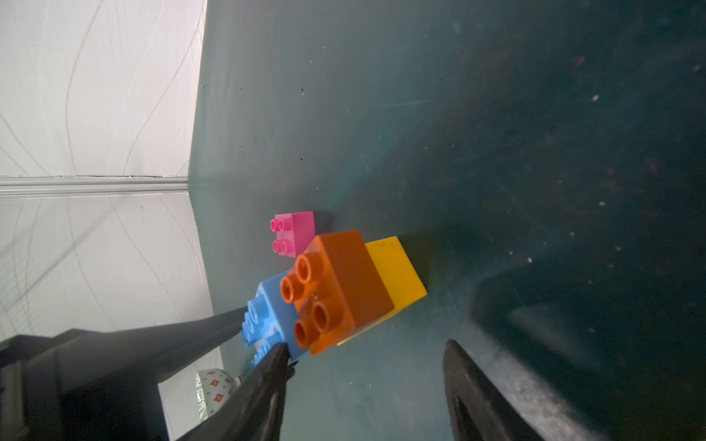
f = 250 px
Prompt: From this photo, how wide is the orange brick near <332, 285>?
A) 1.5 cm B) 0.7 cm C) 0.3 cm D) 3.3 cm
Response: D

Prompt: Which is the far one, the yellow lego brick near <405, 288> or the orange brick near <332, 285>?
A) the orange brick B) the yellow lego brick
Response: B

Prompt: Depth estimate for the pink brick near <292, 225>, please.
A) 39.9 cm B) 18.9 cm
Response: B

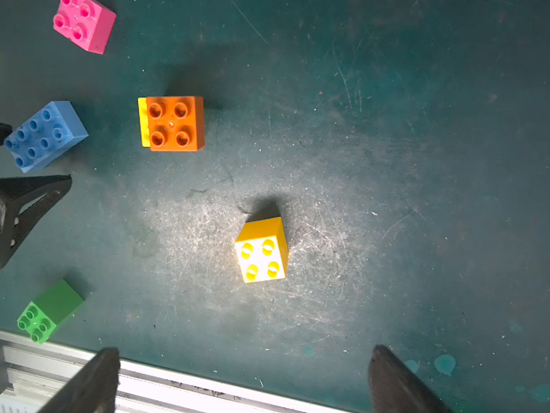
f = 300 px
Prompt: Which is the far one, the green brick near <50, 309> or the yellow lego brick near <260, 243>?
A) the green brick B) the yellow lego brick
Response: A

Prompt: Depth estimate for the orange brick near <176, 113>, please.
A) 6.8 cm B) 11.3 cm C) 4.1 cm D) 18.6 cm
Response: D

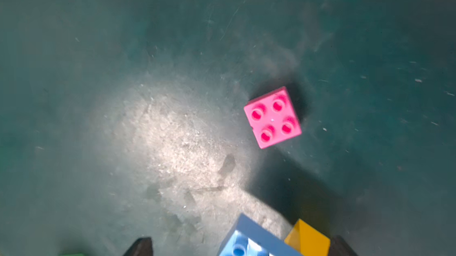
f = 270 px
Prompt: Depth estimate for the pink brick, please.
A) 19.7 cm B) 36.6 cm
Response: A

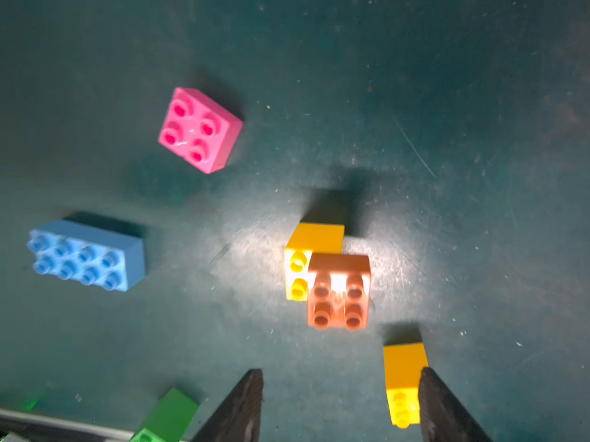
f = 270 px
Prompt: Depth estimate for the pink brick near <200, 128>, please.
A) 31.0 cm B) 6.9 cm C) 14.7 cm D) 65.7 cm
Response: C

